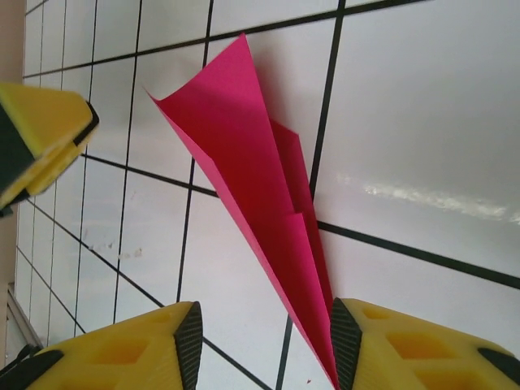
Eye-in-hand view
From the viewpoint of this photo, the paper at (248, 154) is 17.8cm away.
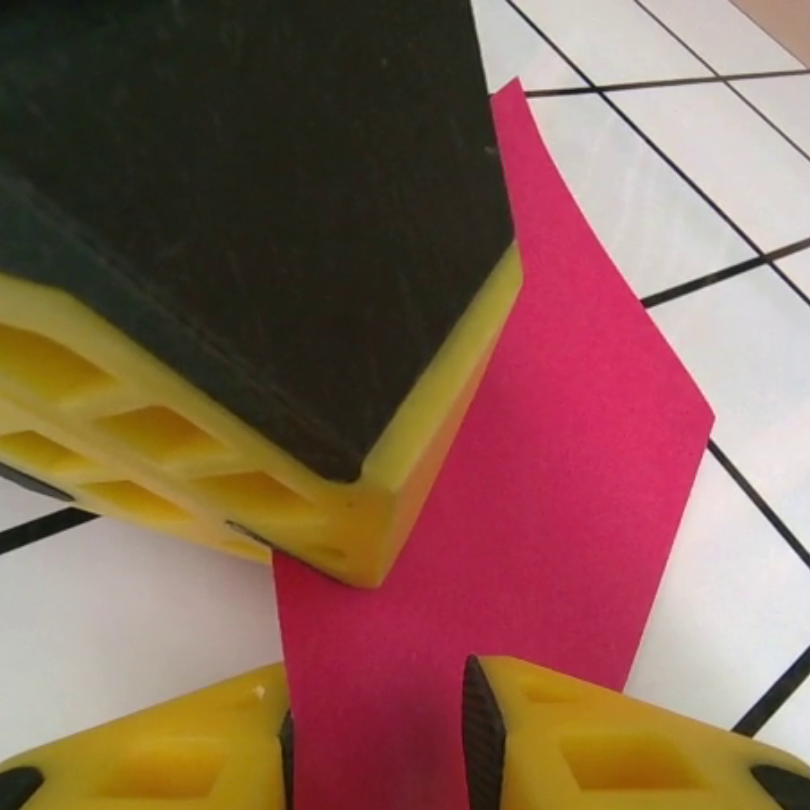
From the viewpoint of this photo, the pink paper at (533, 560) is 13.5cm away.
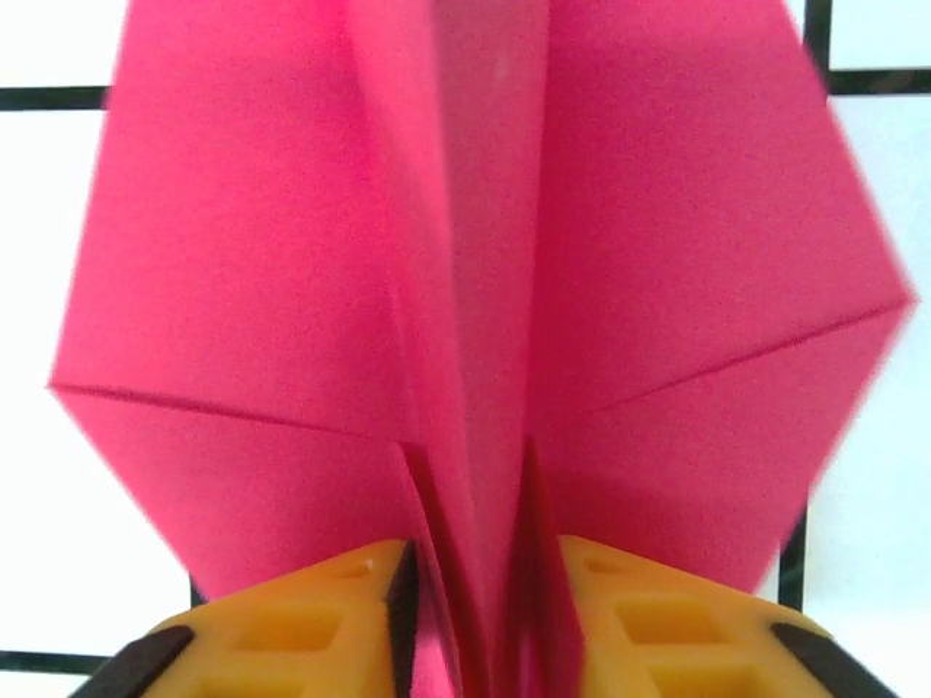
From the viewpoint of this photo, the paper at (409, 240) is 8.2cm away.
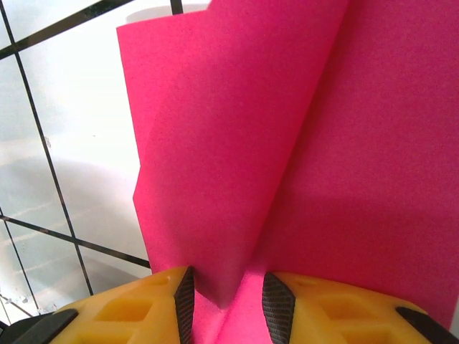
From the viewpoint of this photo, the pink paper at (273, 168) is 7.4cm away.
